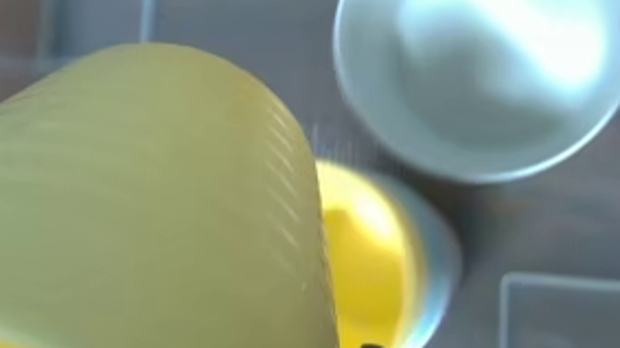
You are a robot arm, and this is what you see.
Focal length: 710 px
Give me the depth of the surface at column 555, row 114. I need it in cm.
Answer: about 30.3cm
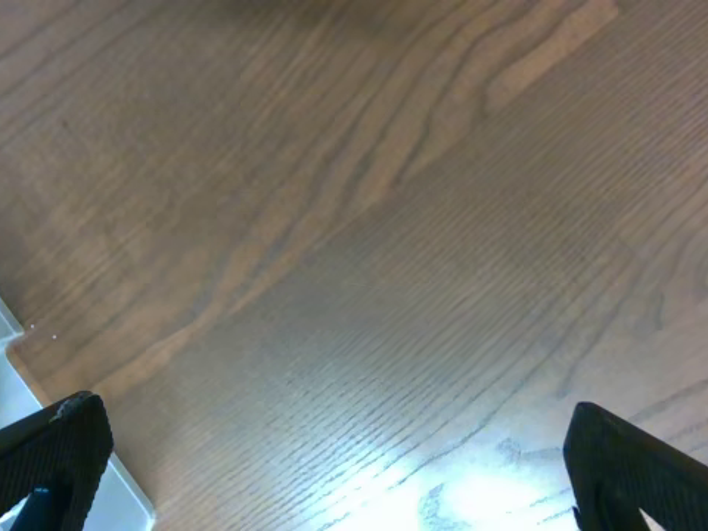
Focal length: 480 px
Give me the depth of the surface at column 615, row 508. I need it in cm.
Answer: about 8.4cm
